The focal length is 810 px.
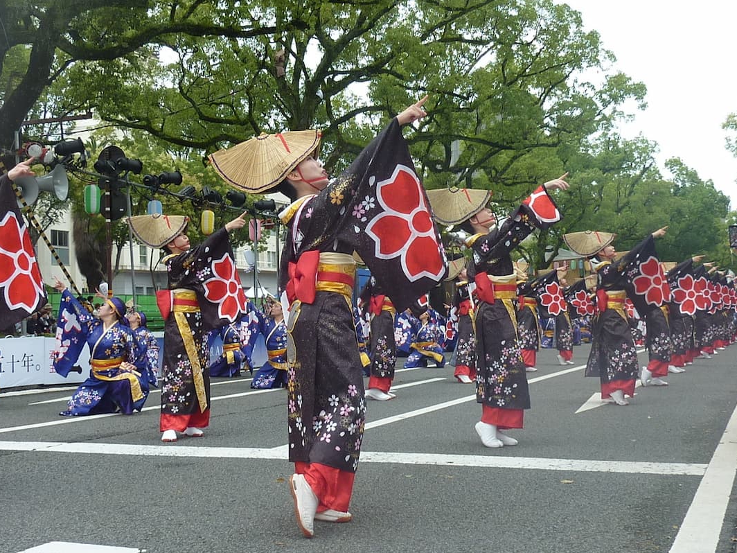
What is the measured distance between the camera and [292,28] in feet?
49.5

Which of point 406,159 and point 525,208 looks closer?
point 406,159

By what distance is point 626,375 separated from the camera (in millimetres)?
8752

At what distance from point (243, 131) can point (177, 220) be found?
436 inches

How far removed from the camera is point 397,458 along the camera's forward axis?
5.67m

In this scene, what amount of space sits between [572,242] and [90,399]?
19.6 ft

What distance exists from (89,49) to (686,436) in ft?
39.3

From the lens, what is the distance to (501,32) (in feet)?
67.1

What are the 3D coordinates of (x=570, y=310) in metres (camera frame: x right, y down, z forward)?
(5.21, 0.87, 20.91)

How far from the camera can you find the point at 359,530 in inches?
150

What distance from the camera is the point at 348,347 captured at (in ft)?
13.3

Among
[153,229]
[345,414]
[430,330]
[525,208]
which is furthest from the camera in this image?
[430,330]

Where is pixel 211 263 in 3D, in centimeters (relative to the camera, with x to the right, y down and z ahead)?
(-143, -12, 739)

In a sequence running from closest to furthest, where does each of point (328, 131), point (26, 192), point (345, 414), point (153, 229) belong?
point (345, 414), point (153, 229), point (26, 192), point (328, 131)

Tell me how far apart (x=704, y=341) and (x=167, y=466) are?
1365 centimetres

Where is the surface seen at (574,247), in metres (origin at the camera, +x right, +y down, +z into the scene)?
(2.53, -0.35, 9.96)

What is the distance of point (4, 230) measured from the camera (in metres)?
5.31

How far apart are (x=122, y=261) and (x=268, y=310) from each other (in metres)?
36.2

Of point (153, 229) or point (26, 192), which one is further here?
point (26, 192)

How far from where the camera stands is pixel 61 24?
526 inches

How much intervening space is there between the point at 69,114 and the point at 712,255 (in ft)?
127

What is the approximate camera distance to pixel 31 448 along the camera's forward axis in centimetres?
658

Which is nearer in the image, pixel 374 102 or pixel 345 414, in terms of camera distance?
pixel 345 414
